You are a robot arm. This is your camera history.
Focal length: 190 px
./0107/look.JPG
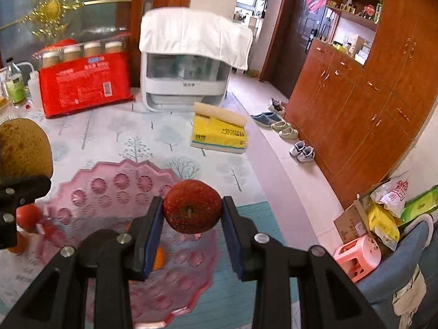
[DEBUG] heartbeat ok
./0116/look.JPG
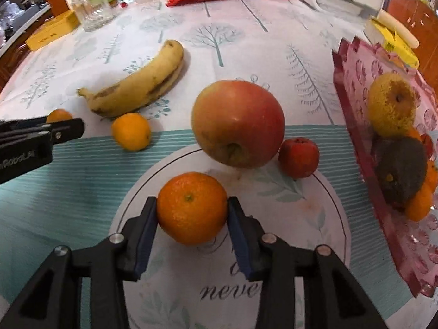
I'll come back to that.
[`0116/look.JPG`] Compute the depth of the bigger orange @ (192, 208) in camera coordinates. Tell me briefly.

Roughly 10.1 cm.

